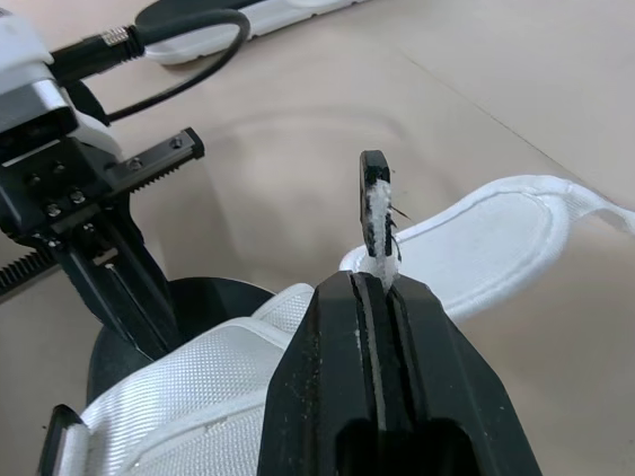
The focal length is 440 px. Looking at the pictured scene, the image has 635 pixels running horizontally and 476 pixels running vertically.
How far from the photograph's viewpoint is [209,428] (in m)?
0.109

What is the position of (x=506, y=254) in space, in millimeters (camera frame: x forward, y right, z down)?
(141, 61, 5)

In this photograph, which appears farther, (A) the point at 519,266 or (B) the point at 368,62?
(B) the point at 368,62

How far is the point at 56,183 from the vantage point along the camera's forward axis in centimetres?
16.5

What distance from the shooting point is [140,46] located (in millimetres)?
157

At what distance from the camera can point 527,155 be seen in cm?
23.3

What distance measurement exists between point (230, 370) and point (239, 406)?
22mm

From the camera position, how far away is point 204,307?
0.626 ft

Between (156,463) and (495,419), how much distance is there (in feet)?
0.273

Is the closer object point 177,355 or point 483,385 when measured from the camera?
point 483,385

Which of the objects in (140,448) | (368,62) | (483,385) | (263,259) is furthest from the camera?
(368,62)

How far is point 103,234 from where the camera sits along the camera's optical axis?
0.177 metres

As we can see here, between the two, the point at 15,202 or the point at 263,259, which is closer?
the point at 15,202

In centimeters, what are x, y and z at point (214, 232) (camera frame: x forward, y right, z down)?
(24.2, -5.6, -0.3)

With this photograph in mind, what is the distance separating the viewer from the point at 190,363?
0.460 ft

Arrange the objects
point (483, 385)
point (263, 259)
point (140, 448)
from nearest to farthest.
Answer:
point (483, 385)
point (140, 448)
point (263, 259)

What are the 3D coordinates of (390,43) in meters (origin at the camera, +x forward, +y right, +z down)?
(0.319, 0.053, -0.141)

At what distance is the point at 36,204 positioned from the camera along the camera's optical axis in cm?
16.2

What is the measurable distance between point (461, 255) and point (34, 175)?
0.156m

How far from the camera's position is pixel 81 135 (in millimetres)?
175

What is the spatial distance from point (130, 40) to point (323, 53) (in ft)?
0.648

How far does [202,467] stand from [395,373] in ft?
0.192

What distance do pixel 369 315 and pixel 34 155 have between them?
0.151m
